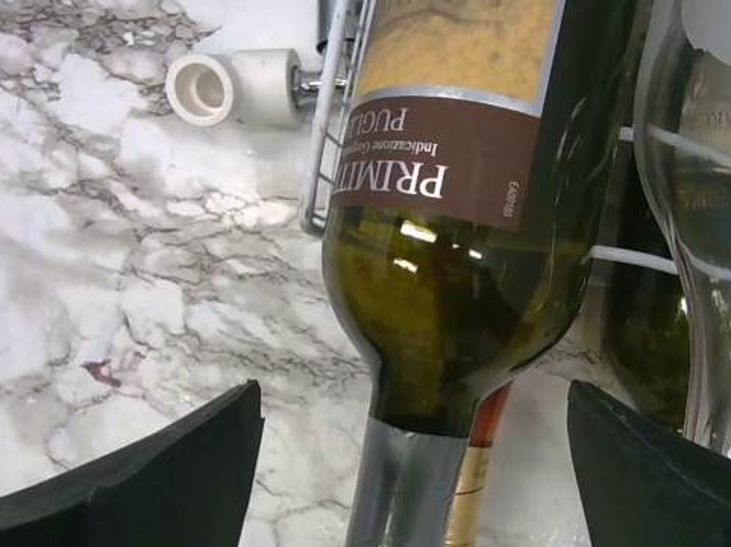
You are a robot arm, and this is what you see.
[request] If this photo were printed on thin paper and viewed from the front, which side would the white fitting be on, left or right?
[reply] left
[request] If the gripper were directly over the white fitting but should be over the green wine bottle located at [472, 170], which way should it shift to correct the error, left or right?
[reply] right
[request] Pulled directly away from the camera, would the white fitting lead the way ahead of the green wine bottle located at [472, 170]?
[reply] yes
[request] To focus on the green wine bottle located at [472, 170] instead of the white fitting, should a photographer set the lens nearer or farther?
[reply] nearer
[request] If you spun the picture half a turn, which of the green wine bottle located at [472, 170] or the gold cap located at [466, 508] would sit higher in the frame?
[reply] the gold cap
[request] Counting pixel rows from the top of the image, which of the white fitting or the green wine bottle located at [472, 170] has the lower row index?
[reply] the white fitting
